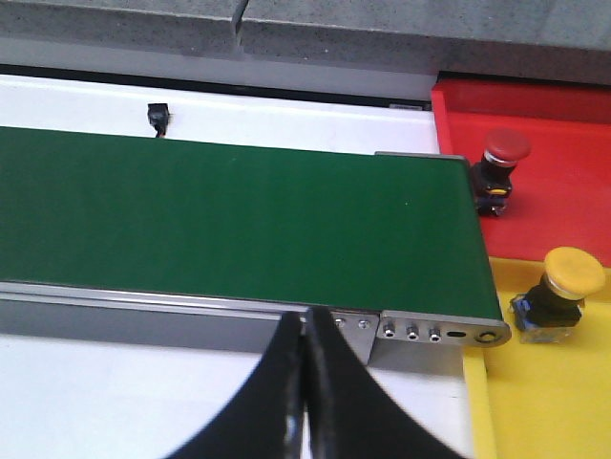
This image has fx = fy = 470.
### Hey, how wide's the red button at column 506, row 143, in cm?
3.4 centimetres

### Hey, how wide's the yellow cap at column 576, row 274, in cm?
3.6 centimetres

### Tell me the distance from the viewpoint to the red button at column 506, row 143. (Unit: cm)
39.3 centimetres

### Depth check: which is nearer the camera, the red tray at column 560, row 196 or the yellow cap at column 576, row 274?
the yellow cap

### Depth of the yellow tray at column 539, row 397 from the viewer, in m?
0.327 metres

